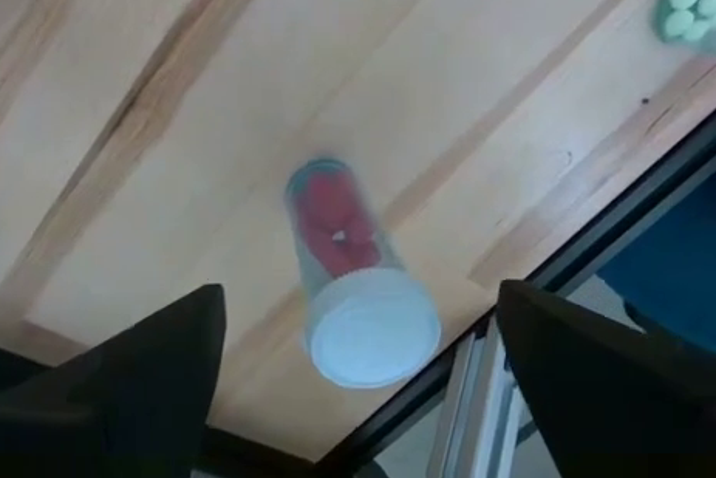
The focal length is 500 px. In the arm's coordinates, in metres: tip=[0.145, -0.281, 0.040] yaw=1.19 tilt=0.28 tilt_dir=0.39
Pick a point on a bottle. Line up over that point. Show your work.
Bottle: at (345, 277)
Going straight down, the gripper lands at: (358, 304)
Offset right in the picture: about -0.004 m
Offset up in the picture: about 0.011 m
Picture right, in the arm's axes = (cos(yaw), sin(yaw)) = (cos(1.19), sin(1.19)) = (0.372, 0.928)
Picture up, in the arm's axes = (-sin(yaw), cos(yaw)) = (-0.928, 0.372)
Move = offset right * picture right + offset up * picture up = -0.004 * (0.372, 0.928) + 0.011 * (-0.928, 0.372) = (-0.012, 0.000) m
New position = tip + move = (0.145, -0.281) + (-0.012, 0.000) = (0.133, -0.281) m
Length of the move = sqrt((-0.012)^2 + 0.000^2) = 0.012 m
Lined up already (within 0.02 m)? 0.012 < 0.02, so yes
